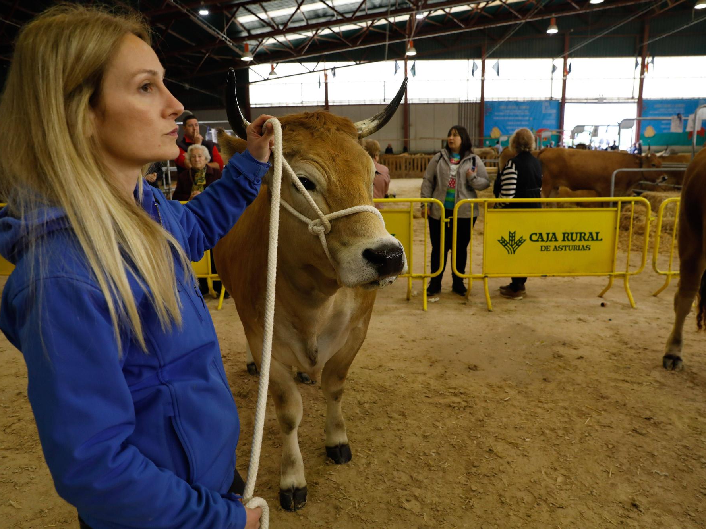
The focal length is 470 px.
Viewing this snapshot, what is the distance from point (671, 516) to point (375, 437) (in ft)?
5.38

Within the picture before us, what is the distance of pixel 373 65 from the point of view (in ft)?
95.0

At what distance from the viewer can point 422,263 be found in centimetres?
757

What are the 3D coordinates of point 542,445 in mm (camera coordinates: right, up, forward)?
(1206, -1159, 3004)

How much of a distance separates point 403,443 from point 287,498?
87 cm

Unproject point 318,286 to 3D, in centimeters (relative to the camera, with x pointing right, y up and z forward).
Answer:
(-17, -11, 225)

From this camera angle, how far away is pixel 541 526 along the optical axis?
237 centimetres

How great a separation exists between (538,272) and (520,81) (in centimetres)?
2724

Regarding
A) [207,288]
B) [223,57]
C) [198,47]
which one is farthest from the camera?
[223,57]

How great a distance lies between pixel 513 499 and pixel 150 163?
248 centimetres

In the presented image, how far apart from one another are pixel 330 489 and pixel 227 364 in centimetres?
192

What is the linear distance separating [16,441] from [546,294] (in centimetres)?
578

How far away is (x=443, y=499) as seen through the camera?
256 cm

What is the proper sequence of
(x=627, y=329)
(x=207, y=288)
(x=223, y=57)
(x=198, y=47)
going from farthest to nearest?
(x=223, y=57) → (x=198, y=47) → (x=207, y=288) → (x=627, y=329)

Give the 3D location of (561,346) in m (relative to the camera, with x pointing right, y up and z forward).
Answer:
(2.01, -0.79, 4.55)

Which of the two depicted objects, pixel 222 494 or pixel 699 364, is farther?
pixel 699 364

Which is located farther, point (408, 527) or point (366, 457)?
point (366, 457)

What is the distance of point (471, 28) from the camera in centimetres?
2242

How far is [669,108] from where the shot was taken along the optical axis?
2778 centimetres

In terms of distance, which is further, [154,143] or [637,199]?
[637,199]

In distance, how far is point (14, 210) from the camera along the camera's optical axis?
900mm

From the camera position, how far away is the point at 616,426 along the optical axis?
3.20 meters

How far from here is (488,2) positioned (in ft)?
65.4
